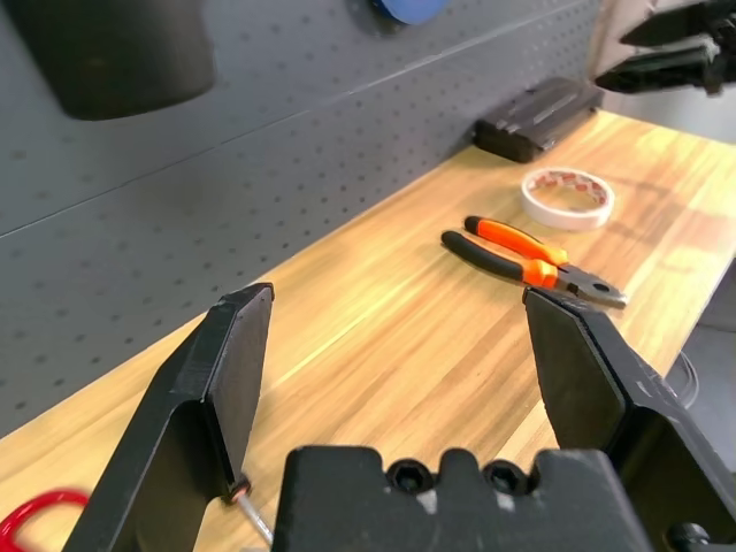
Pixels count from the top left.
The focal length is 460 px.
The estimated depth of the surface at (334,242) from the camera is 423 mm.
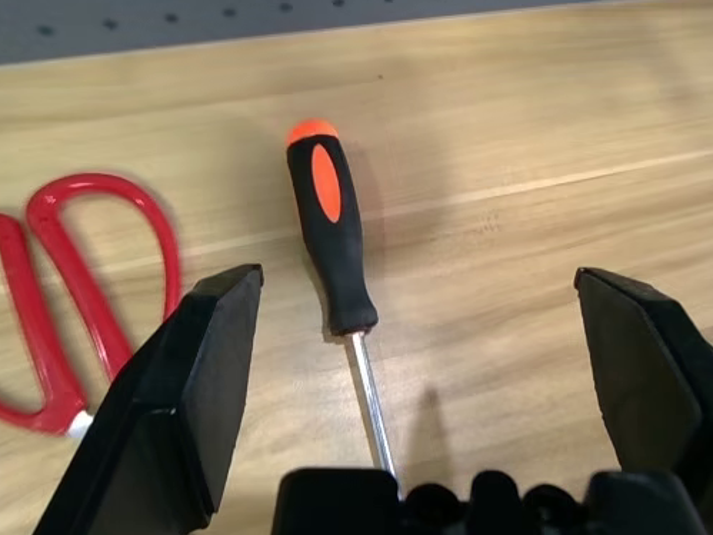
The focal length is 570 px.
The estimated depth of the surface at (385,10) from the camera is 259 mm.
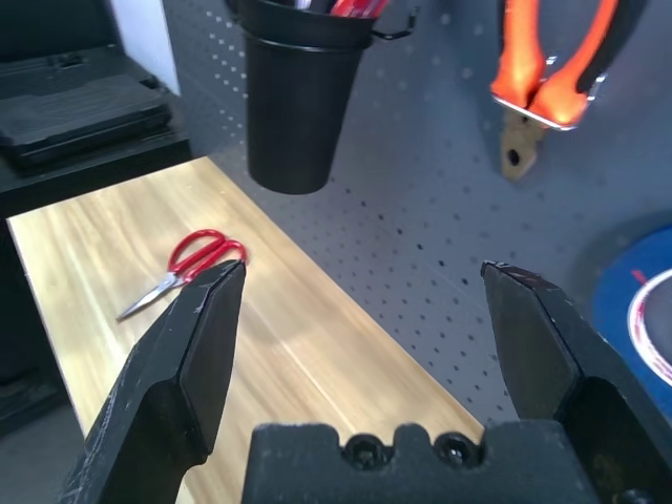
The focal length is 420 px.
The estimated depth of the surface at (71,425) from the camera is 936 mm.
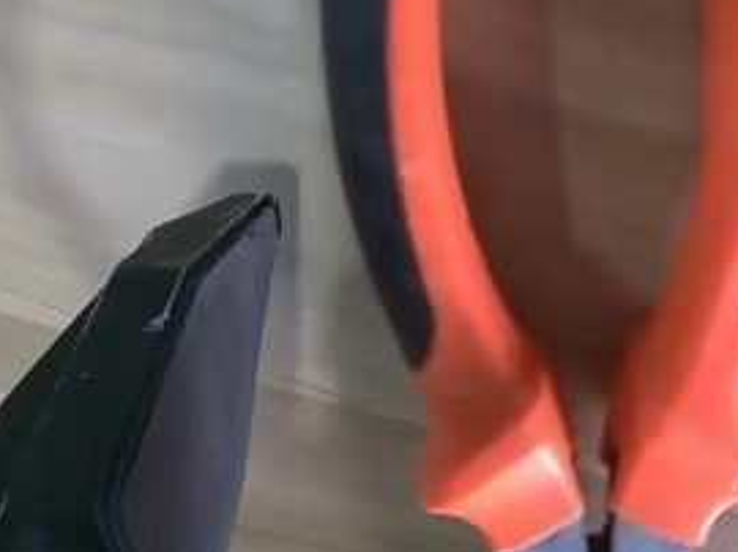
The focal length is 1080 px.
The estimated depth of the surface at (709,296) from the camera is 118 mm.
